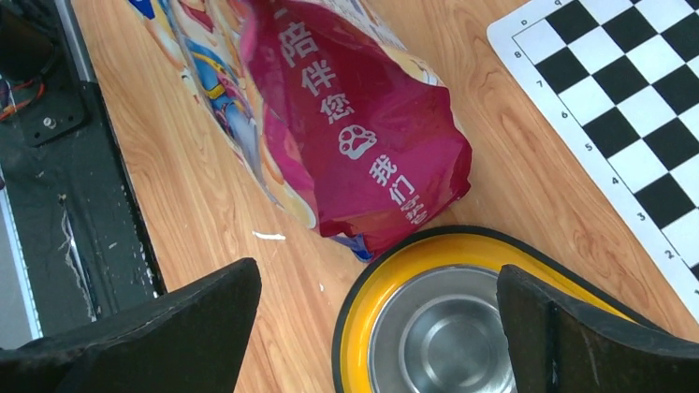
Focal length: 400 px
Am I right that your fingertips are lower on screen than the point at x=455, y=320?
no
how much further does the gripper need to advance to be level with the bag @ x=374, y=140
roughly 85 mm
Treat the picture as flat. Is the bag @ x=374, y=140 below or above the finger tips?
above
